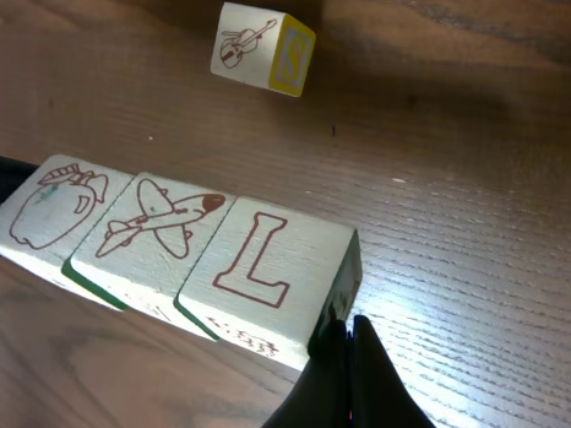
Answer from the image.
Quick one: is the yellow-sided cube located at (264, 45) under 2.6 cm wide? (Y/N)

N

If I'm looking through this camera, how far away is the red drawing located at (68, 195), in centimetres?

10.2 cm.

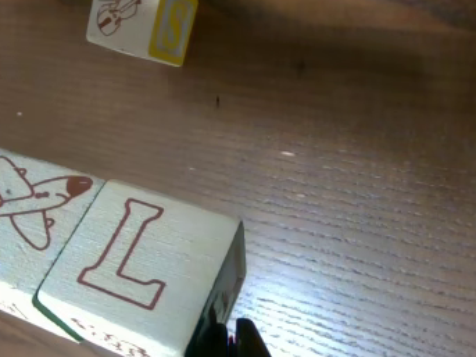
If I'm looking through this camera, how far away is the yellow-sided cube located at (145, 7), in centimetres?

16.9 cm.

